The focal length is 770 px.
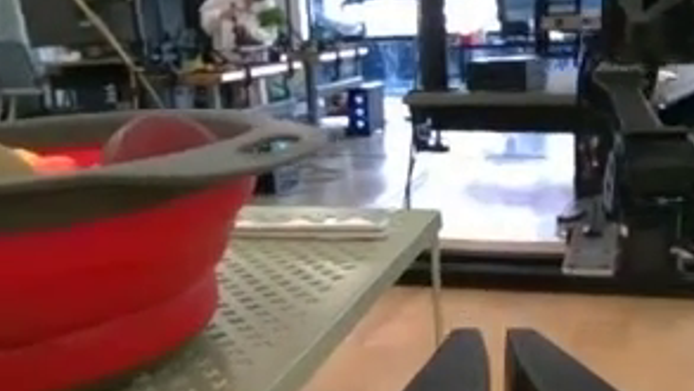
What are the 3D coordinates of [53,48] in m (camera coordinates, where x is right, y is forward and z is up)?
(-1.740, 4.779, 0.873)

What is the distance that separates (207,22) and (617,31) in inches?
186.31

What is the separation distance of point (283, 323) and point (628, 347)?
407mm

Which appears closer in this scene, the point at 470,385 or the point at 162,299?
the point at 470,385

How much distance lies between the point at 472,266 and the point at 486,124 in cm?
54.0

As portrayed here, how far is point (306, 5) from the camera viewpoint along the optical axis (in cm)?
524.7

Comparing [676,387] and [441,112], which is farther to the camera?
[441,112]

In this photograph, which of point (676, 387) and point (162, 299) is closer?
point (162, 299)

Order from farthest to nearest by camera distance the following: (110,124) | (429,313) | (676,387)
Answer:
(429,313)
(676,387)
(110,124)

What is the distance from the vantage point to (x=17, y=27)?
15.624 ft

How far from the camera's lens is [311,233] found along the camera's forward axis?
442 millimetres

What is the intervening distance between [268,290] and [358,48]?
5010mm

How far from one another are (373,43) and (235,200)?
16.739ft

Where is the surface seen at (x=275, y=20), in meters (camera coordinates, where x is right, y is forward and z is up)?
(-0.456, 5.168, 1.153)

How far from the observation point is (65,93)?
4.742m

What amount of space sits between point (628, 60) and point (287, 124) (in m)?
0.334

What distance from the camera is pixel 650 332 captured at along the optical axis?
64.0cm

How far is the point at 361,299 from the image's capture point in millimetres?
342

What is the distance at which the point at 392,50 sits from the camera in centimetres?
526.4

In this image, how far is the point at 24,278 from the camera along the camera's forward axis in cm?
21.8

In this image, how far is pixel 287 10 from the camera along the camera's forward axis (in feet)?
17.265

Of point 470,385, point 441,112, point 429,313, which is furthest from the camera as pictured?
point 441,112

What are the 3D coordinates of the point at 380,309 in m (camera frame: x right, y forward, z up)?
(0.034, 0.751, -0.112)
